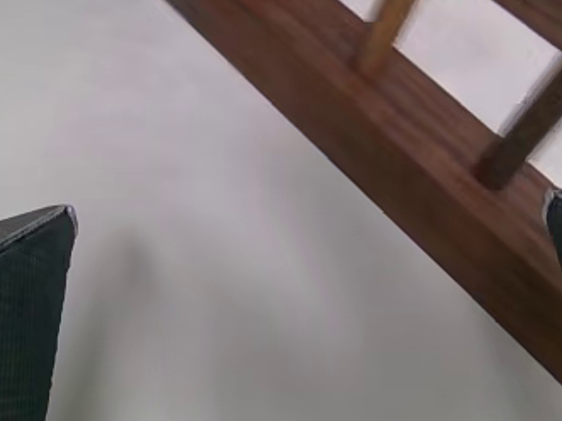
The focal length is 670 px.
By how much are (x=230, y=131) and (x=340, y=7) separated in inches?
1.65

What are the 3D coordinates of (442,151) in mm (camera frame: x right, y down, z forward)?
(34, -12, 143)

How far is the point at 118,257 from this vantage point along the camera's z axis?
125 millimetres

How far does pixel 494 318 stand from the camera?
0.467 ft

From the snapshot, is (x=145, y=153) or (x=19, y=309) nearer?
(x=19, y=309)

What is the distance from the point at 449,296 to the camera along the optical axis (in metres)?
0.142

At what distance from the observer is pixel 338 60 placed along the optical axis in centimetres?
15.2

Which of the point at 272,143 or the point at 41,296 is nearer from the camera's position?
the point at 41,296

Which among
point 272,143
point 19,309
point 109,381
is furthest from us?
point 272,143

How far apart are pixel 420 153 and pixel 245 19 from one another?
0.175ft

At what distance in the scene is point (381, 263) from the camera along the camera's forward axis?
143 millimetres

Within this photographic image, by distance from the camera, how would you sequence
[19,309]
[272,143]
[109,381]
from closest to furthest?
1. [19,309]
2. [109,381]
3. [272,143]

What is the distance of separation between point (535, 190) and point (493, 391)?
42 mm

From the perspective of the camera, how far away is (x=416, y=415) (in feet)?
0.404

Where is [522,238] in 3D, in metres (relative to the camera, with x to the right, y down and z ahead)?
(0.048, 0.005, 0.136)

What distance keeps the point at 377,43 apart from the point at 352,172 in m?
0.030

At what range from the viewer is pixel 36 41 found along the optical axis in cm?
15.3

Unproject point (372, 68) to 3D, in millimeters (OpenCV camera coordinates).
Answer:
(21, -32, 152)

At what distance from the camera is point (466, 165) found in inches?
5.58

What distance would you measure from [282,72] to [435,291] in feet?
0.198

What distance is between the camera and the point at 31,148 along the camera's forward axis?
135 mm

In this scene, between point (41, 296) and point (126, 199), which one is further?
point (126, 199)
